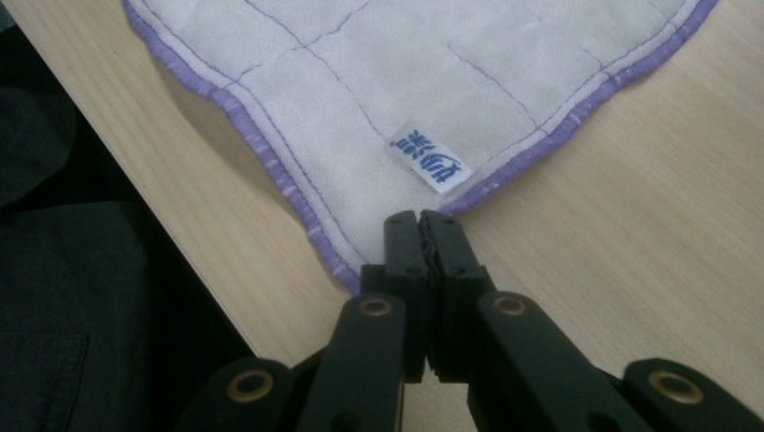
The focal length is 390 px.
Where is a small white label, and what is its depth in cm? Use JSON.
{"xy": [431, 159], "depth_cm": 11.7}
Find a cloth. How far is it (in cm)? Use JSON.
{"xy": [406, 81], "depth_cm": 14.4}
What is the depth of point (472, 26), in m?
0.155
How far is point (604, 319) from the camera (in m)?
0.119
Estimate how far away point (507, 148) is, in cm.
13.6
